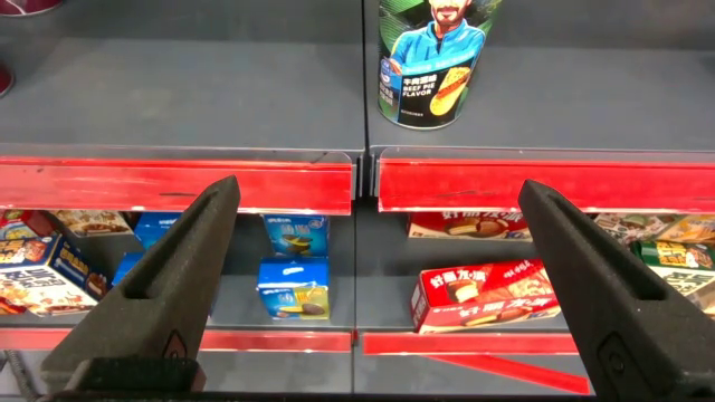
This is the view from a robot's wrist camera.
Prompt: How far is it from the green can seen at (434,61) over to point (594,359)? Tell me briefly.
Response: About 18 cm, straight-line.

Prompt: Where along the depth axis is point (84,75), counting from the camera? Tell me briefly.
Response: That's 30 cm.

Prompt: How much depth separates point (594,359) from point (123,128)? Tell me briefly.
Response: Just about 17 cm.

Prompt: Tell me how far into the scene the green can seen at (434,61) sits, measured from the camera. Tell me briefly.
Response: The green can seen at (434,61) sits about 22 cm away.

Prompt: Of point (417,75) and point (75,121), which lies nearer to the camera? Tell me briefly.
Response: Point (417,75), I think.

Prompt: What's the range from the camera to point (626,312)? Tell me briefly.
Response: The camera is 8 cm from point (626,312).

Prompt: How far away does point (75,73) sit from the point where this was shot? Tell me briefly.
Response: 30 cm from the camera.

Prompt: What is the direct line distance between point (84,75) and point (626,312)? Tell me briefly.
Response: ~37 cm

